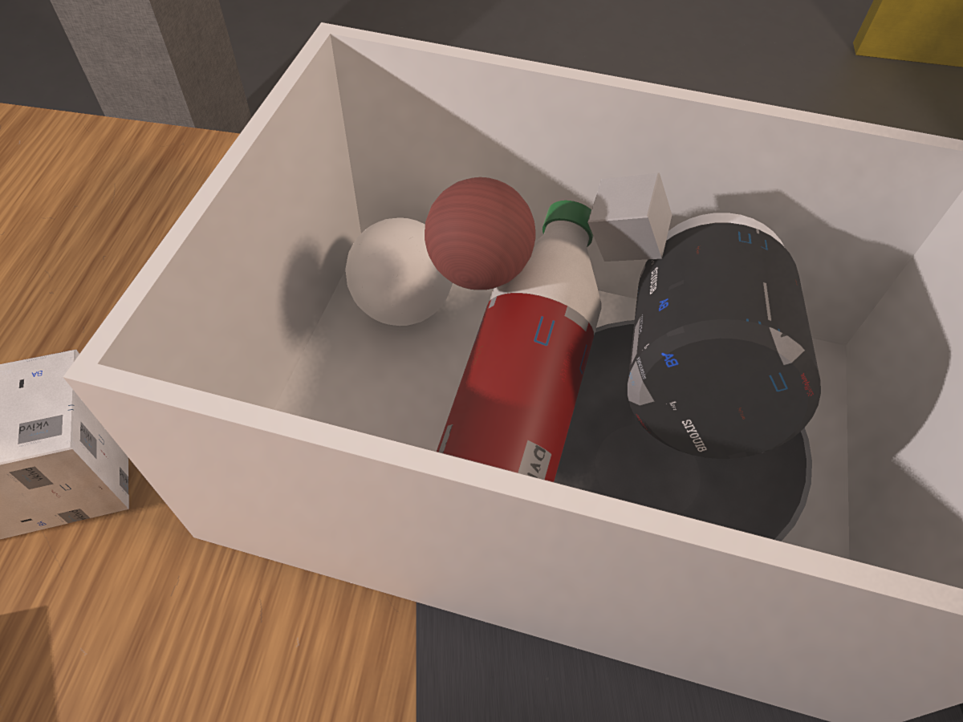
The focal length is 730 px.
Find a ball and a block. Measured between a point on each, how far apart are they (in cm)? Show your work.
Ball: pixel (480, 233), depth ≈ 34.4 cm
Block: pixel (631, 217), depth ≈ 37.0 cm
Gap in the image plane ≈ 7.8 cm
Depth gap = 37.0 − 34.4 = 2.6 cm
Distance = √(gap in the image plane² + depth gap²) = √(7.8² + 2.6²) = 8.2 cm
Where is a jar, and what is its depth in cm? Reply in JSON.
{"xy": [722, 342], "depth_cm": 31.9}
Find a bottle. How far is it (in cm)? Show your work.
Pixel: (530, 355)
Edge pixels: (481, 320), (589, 349)
Span in the image = √((589 − 481)² + (349 − 320)²) = 112 px
Real span ≈ 5.8 cm
Depth = focal length × real span / span in the image = 730 × 5.8 / 112 = 37.8 cm
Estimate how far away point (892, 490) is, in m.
0.389
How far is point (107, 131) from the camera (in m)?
0.627
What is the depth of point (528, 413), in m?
0.348
